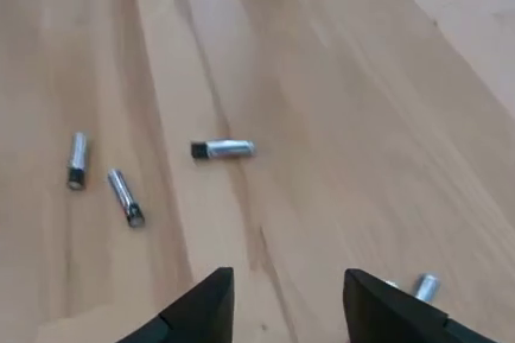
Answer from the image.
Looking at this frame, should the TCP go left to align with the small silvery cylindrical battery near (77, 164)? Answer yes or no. Yes
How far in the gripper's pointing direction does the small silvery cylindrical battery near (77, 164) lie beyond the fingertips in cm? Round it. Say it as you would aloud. Seventeen centimetres
